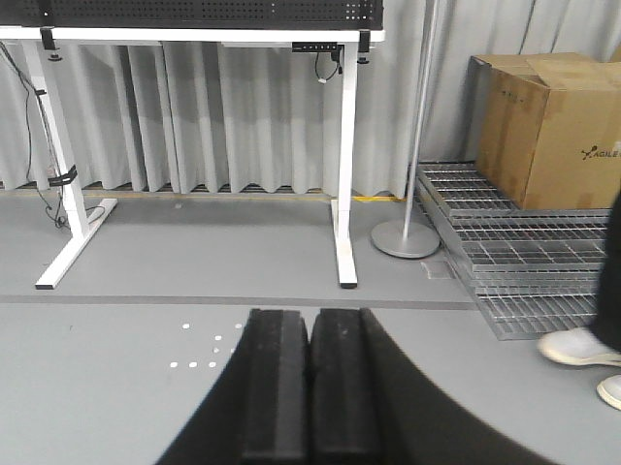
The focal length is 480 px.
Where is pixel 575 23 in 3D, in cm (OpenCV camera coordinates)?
(115.2, -84.0, 210.6)

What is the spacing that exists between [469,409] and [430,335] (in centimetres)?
28.9

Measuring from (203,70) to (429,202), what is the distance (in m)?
1.10

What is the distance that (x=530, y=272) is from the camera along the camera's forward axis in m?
1.58

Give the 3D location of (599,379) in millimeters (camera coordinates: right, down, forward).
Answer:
(770, 435, 1294)

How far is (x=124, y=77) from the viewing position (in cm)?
203.3

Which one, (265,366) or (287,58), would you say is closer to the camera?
(265,366)

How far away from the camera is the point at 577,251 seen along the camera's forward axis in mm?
1682

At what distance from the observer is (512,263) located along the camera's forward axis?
1.61m

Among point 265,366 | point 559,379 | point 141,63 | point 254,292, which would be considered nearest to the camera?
point 265,366

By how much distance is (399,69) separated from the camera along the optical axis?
6.676 ft

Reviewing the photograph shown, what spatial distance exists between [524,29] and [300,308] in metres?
1.58

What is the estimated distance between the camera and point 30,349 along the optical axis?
4.586 ft

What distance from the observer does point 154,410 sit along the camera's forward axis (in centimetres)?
121.4

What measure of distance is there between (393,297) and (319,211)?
68.0cm

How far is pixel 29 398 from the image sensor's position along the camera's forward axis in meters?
1.24

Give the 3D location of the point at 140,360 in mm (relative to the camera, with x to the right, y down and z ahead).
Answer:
(-477, 406, 1360)

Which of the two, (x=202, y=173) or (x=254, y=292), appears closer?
(x=254, y=292)

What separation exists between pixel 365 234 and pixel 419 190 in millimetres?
383

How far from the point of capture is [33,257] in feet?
5.95

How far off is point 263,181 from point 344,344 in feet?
7.20

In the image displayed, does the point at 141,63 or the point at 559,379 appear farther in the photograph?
the point at 141,63

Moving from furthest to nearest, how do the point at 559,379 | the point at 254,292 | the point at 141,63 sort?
the point at 141,63 > the point at 254,292 > the point at 559,379
